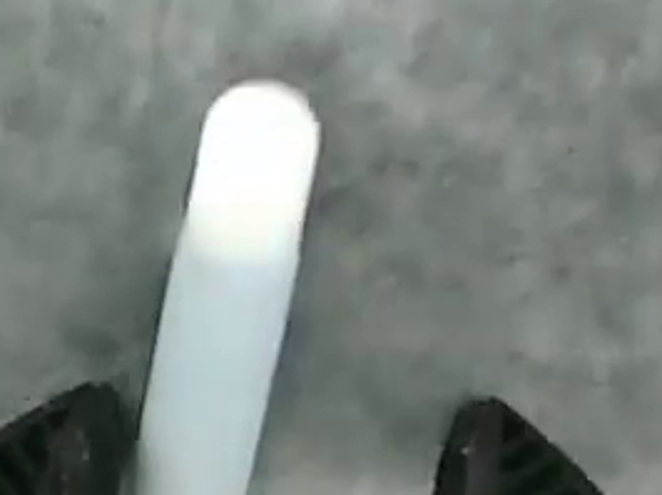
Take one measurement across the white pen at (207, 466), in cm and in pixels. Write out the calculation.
True span ~ 1.3 cm
Edges: (135, 454), (250, 474)
Span in pixels = sqrt((250 - 135)**2 + (474 - 454)**2) = 117 px
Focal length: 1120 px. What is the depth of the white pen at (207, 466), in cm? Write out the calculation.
Depth = focal length * true span / span in pixels = 1120 * 1.3 / 117 = 12.4 cm
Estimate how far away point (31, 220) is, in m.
0.12
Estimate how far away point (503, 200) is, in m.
0.12
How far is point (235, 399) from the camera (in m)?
0.12
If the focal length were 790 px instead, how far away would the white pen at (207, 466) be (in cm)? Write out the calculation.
Depth = focal length * true span / span in pixels = 790 * 1.3 / 117 = 8.8 cm
